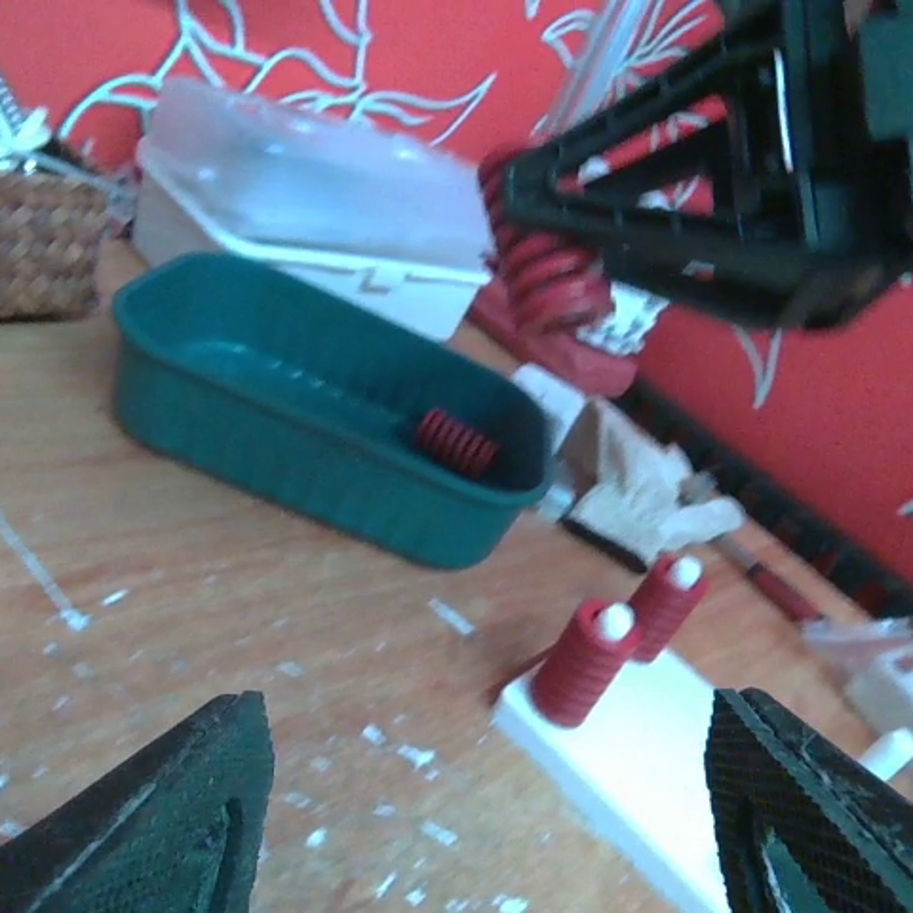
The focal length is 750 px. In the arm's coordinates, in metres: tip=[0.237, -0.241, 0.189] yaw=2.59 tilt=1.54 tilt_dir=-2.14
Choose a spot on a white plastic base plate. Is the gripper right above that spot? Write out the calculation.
White plastic base plate: at (632, 771)
Spot straight below the gripper: below the picture
Error right in the picture ~ 0.138 m
Error up in the picture ~ 0.157 m
Picture right, in the arm's axes = (cos(yaw), sin(yaw)) = (cos(2.59), sin(2.59)) = (-0.852, 0.524)
Picture up, in the arm's axes = (-sin(yaw), cos(yaw)) = (-0.524, -0.852)
Move = error right * picture right + error up * picture up = 0.138 * (-0.852, 0.524) + 0.157 * (-0.524, -0.852) = (-0.200, -0.061) m
Target = tip + move = (0.237, -0.241) + (-0.200, -0.061) = (0.037, -0.302) m
Length of the move = sqrt((-0.200)**2 + (-0.061)**2) = 0.209 m
Lined up (within 0.02 m)? 0.209 >= 0.02, so no
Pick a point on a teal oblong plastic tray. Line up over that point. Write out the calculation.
Teal oblong plastic tray: at (337, 371)
Spot straight below the gripper: below the picture
Error right in the picture ~ -0.050 m
Error up in the picture ~ 0.402 m
Picture right, in the arm's axes = (cos(yaw), sin(yaw)) = (cos(2.59), sin(2.59)) = (-0.852, 0.524)
Picture up, in the arm's axes = (-sin(yaw), cos(yaw)) = (-0.524, -0.852)
Move = error right * picture right + error up * picture up = -0.050 * (-0.852, 0.524) + 0.402 * (-0.524, -0.852) = (-0.168, -0.369) m
Target = tip + move = (0.237, -0.241) + (-0.168, -0.369) = (0.069, -0.610) m
Length of the move = sqrt((-0.168)**2 + (-0.369)**2) = 0.405 m
Lined up to begin with (within 0.02 m)? 0.405 >= 0.02, so no
